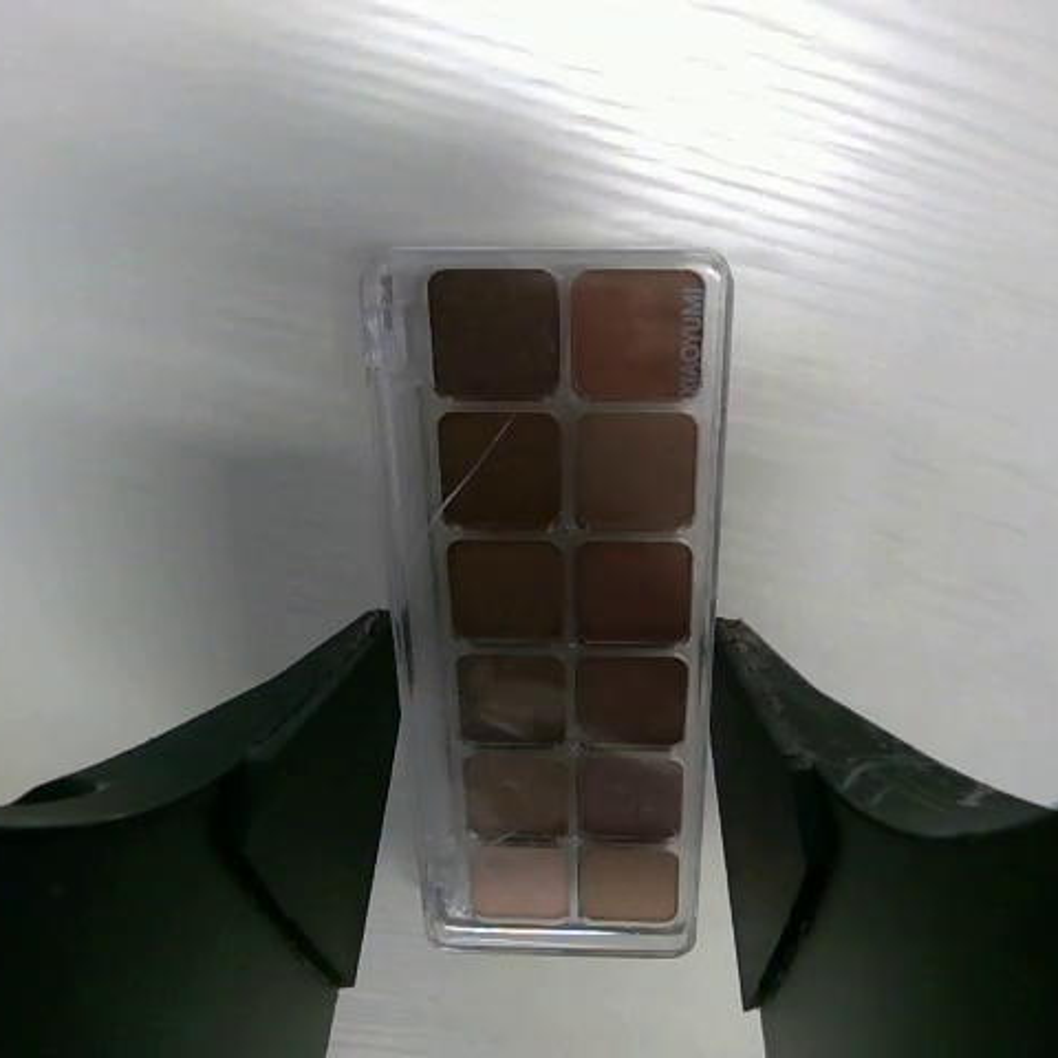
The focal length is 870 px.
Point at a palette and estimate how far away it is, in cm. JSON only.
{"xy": [552, 384], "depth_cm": 12.8}
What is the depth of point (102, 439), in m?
0.139
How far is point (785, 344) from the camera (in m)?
0.147
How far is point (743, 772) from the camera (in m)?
0.113
